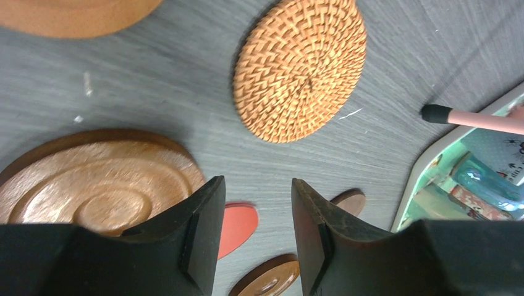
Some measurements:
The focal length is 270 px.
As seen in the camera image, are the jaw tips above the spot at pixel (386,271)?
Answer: Yes.
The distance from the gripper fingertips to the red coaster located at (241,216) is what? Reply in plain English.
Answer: The red coaster located at (241,216) is 91 mm away.
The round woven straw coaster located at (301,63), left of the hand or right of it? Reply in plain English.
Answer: My answer: right.
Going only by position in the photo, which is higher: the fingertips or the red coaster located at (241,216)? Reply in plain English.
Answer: The fingertips are higher in the photo.
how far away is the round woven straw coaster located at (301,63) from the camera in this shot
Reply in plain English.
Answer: The round woven straw coaster located at (301,63) sits about 156 mm away.
